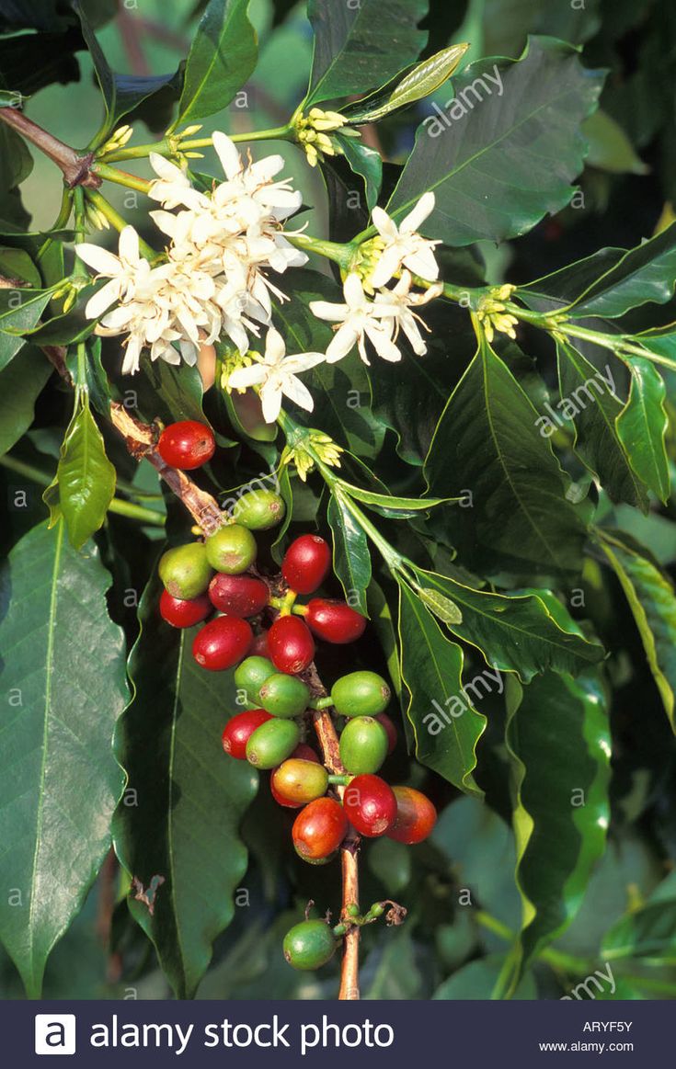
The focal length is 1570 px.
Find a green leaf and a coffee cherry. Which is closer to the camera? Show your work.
Green leaf: at (178, 799), depth ≈ 43.3 cm
Coffee cherry: at (319, 828), depth ≈ 38.1 cm
Comparison: 38.1 < 43.3
Closer: coffee cherry
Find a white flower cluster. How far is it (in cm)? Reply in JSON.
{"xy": [199, 261], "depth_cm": 36.7}
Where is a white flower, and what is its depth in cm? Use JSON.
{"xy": [277, 376], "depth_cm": 38.8}
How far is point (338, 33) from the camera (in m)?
0.42
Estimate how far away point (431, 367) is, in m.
0.44
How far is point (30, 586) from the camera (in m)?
0.45
